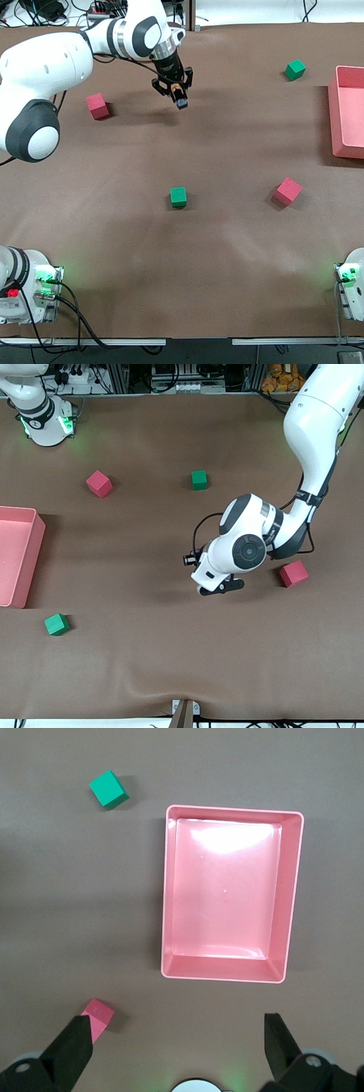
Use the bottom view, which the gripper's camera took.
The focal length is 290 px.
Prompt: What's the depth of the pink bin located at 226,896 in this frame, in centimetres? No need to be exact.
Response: 63

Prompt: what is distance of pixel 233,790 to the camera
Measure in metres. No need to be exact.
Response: 0.59

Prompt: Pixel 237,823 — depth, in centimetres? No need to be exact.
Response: 60

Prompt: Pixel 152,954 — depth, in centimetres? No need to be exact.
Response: 67

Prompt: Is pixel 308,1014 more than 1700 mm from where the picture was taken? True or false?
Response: False

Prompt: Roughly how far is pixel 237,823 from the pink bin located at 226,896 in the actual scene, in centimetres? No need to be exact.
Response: 15

